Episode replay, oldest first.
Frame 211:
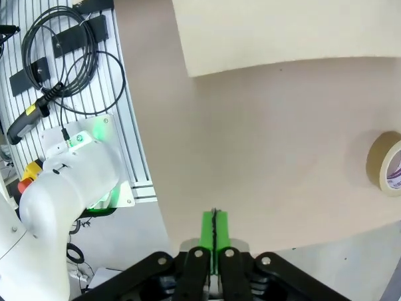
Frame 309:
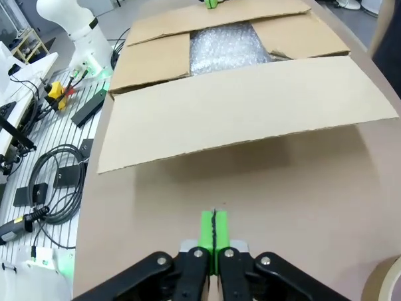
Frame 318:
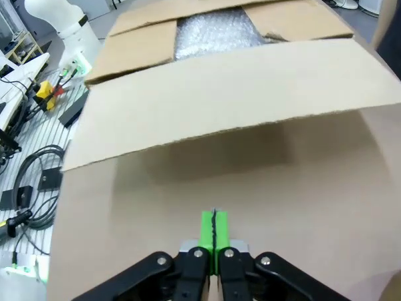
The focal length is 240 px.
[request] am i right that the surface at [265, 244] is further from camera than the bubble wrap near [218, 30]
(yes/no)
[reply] no
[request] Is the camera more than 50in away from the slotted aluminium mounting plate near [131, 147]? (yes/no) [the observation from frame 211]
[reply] no
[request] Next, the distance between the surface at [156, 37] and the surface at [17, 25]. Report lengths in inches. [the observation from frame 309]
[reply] 148.6in
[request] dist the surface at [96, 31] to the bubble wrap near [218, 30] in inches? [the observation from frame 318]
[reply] 130.1in
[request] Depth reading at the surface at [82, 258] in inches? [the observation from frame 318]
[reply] 9.9in
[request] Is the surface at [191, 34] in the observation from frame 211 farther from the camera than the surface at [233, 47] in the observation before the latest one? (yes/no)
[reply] no
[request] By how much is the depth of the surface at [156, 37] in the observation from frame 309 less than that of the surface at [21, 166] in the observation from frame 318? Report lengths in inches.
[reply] 6.5in
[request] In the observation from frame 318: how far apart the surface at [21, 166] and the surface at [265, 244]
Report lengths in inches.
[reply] 26.3in
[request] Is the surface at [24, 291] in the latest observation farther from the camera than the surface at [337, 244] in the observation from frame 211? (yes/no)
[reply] no
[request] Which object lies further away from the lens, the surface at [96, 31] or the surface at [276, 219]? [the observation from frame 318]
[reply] the surface at [96, 31]
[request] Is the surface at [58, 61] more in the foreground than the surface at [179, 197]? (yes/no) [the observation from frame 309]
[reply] no
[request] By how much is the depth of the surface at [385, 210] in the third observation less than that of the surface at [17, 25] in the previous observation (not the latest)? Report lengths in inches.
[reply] 87.1in
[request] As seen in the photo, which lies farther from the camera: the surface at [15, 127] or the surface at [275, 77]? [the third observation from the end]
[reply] the surface at [15, 127]
